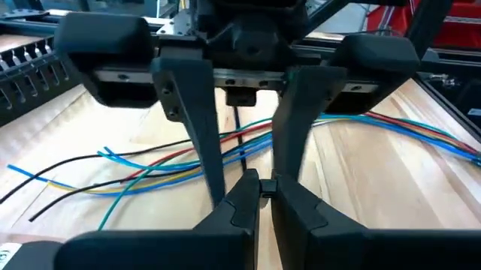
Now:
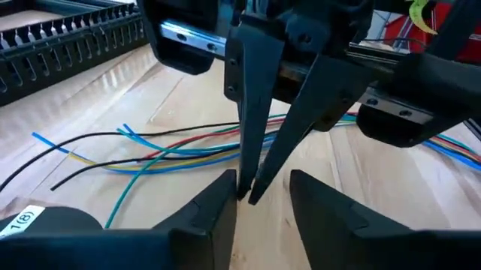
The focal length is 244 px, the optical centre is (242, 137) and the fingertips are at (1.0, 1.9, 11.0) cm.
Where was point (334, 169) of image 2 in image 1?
[319, 169]
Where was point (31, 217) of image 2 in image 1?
[7, 256]
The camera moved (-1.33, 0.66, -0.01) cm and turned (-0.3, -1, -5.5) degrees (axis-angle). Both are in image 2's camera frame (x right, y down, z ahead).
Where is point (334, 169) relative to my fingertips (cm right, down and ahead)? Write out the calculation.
Same point in image 1: (319, 169)
Lens distortion: small
Without the rotation = (319, 169) rotated by (0.3, 1, 5.5) degrees = (320, 175)
Parallax in x = 320 − 334 = -14 px
Pixels from centre = 320 − 242 = 78 px
Depth = (focal length × move right − pixels from centre × move ahead) / parallax = (244 × (-1.33) − 78 × (-0.01)) / (-14) = (-324.52 − (-0.78)) / (-14) = -323.74 / (-14) = 23.1 cm
Right of the camera = (x − centre x) × depth / focal length = (334 − 242) × 23.1 / 244 = 8.7 cm
Down from the camera = (y − centre y) × depth / focal length = (169 − 137) × 23.1 / 244 = 3.0 cm
From the fingertips = (right, down, depth) − fingertips = (8.7, 3.0, 23.1) − (1.0, 1.9, 11.0) = (7.7, 1.1, 12.1) cm
Between the fingers? no
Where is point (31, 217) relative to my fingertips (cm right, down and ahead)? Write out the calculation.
Same point in image 1: (7, 256)
Lens distortion: small
Without the rotation = (7, 256) rotated by (0.3, 1, 5.5) degrees = (6, 230)
Parallax in x = 6 − 31 = -25 px
Pixels from centre = 6 − 242 = -236 px
Depth = (focal length × move right − pixels from centre × move ahead) / parallax = (244 × (-1.33) − (-236) × (-0.01)) / (-25) = (-324.52 − 2.36) / (-25) = -326.88 / (-25) = 13.1 cm
Right of the camera ≈ -11.5 cm
Down from the camera ≈ 4.4 cm
From the fingertips = (right, down, depth) − fingertips = (-11.5, 4.4, 13.1) − (1.0, 1.9, 11.0) = (-12.5, 2.5, 2.1) cm
Between the fingers? no
